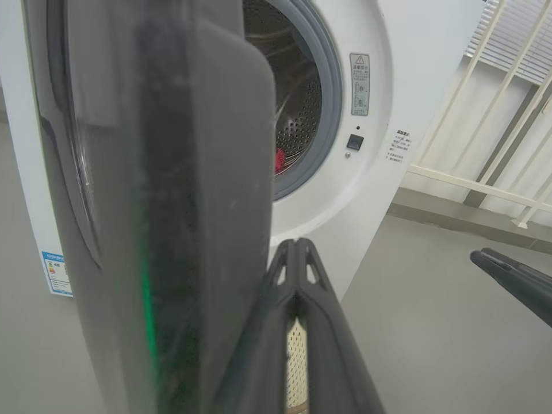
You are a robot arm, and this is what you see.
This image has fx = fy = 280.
Find the distance between the skirting ledge located at (503,224) and the camera. Write numbers in words. -> One hundred thirty-two centimetres.
In three-dimensional space, how far apart are the point at (34,336) and the skirting ledge located at (503,224)? Write numbers in words. -> One hundred eighty centimetres.
In this image, which is closer: the white railing located at (532,132) or the point at (34,336)? -> The point at (34,336).
The point at (330,215) closer than the point at (387,344)? -> Yep.
What's the range from the camera to the point at (514,141)? Write numbers in words. -> One hundred twenty-two centimetres.
How far off is the point at (402,307) from whoever took this picture? Write numbers in words. -> Eighty centimetres.
Is the point at (33,141) or is the point at (451,123) the farther one from the camera? -> The point at (451,123).
Based on this photo, what's the distance between the point at (451,123) and the white railing located at (532,132)? Write numbers in words. -> Thirty-seven centimetres.
